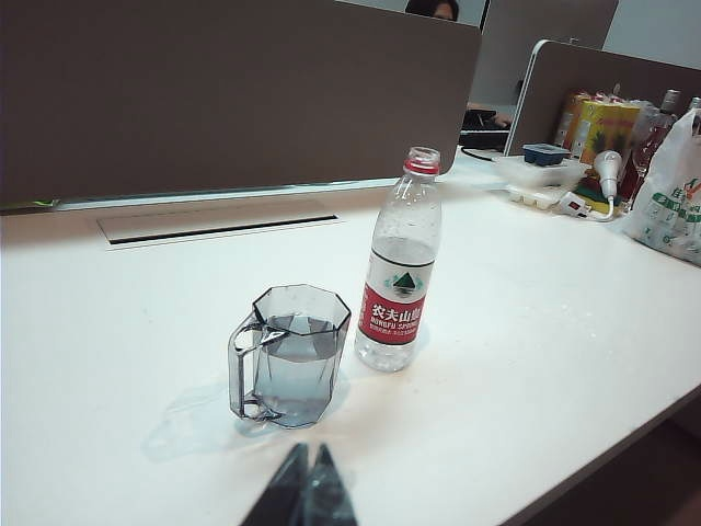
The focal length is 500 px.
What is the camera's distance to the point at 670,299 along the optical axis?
0.797 meters

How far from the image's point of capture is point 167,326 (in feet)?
1.783

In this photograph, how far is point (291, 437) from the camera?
42.6 cm

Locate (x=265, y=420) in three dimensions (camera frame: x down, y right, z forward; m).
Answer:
(0.136, -0.082, 0.433)

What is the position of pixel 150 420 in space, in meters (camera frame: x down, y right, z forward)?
(0.132, -0.177, 0.422)

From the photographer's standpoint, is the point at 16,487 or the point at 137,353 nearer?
the point at 16,487

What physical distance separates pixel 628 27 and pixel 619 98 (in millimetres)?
1410

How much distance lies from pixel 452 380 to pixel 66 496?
354 mm

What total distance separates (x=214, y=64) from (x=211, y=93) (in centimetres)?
4.6

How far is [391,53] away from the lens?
0.955 m

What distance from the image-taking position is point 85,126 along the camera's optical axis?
0.731 metres

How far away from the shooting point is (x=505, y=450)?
1.467 ft

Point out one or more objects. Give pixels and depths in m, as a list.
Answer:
- mug [287, 355]: 0.394 m
- table [526, 330]: 0.644 m

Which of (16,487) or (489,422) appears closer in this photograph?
(16,487)

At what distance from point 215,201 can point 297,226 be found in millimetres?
172

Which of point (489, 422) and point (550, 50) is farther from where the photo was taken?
point (550, 50)

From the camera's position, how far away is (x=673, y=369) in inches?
23.94

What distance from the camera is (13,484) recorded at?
0.350 metres
